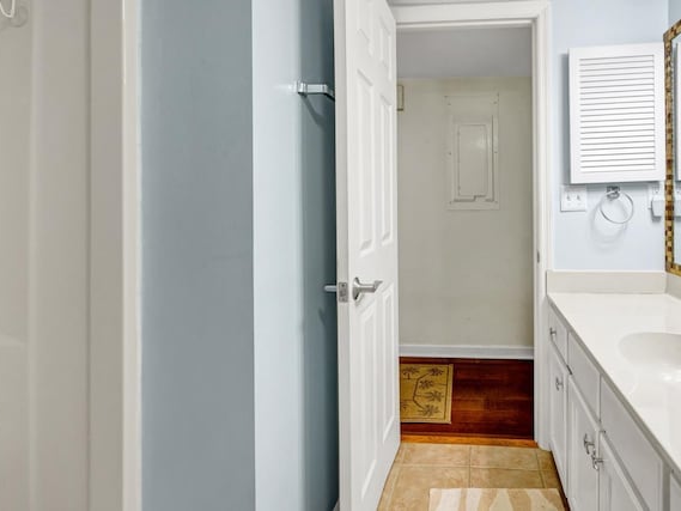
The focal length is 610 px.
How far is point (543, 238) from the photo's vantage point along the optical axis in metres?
2.76

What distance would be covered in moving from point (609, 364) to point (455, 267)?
329 centimetres

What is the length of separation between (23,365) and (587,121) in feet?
7.98

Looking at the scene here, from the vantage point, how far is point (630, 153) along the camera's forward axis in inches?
103

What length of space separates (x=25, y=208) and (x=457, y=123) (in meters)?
3.97

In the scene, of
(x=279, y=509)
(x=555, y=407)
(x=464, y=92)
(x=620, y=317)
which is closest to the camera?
(x=279, y=509)

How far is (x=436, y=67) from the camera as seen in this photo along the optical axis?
434 cm

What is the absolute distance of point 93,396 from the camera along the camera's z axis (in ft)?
3.34

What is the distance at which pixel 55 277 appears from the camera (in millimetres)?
1029

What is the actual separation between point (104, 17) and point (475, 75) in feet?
12.9

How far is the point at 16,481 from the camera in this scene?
1.05m

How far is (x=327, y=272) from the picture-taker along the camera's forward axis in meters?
2.05

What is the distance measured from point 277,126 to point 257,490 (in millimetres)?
811

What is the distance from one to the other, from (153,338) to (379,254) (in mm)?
1230

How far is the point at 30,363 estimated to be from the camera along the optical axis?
1035 mm

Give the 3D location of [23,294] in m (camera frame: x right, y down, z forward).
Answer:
(-0.54, 0.07, 1.04)

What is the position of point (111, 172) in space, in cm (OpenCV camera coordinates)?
(-38, -14, 101)

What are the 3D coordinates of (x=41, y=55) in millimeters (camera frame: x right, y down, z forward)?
(-502, -335, 1024)

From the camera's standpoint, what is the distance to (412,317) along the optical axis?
4805 millimetres

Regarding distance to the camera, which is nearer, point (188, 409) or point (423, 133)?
point (188, 409)

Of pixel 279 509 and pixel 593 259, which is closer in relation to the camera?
pixel 279 509

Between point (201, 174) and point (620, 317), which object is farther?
point (620, 317)

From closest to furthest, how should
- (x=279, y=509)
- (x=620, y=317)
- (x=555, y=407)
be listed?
(x=279, y=509), (x=620, y=317), (x=555, y=407)
